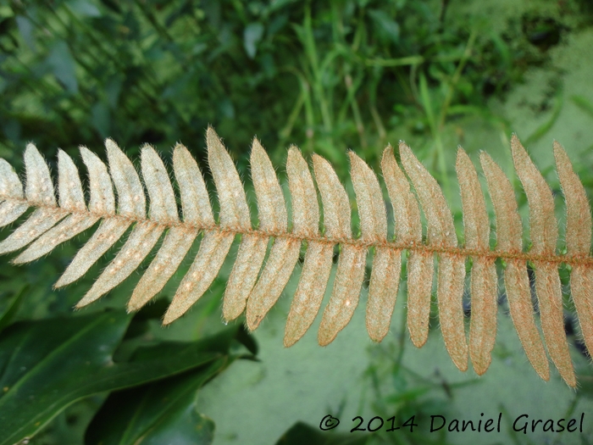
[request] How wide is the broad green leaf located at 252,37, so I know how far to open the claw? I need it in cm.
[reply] Looks like 2.0 cm.
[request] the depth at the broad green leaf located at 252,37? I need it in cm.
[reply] About 63.8 cm from the camera.
